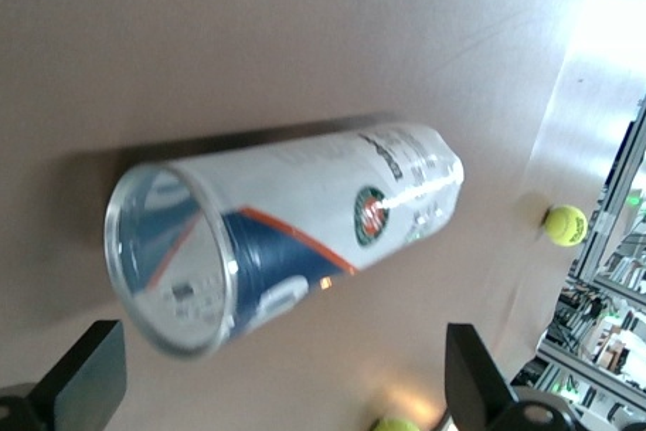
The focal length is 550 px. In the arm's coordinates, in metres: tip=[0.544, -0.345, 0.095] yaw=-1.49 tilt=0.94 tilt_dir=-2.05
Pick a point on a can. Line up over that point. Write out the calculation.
Can: at (218, 240)
Spot straight below the gripper: (99, 219)
Error right in the picture: about 0.016 m
Error up in the picture: about 0.009 m (as if seen from straight overhead; perspective puts the point's pixel below the landing spot)
Picture right, in the arm's axes = (cos(yaw), sin(yaw)) = (cos(-1.49), sin(-1.49)) = (0.081, -0.997)
Picture up, in the arm's axes = (-sin(yaw), cos(yaw)) = (0.997, 0.081)
Move = error right * picture right + error up * picture up = 0.016 * (0.081, -0.997) + 0.009 * (0.997, 0.081) = (0.010, -0.015) m
Goal = tip + move = (0.544, -0.345) + (0.010, -0.015) = (0.554, -0.360) m
Distance to move = sqrt(0.010^2 + (-0.015)^2) = 0.018 m
Lined up already (within 0.02 m)? 0.018 < 0.02, so yes
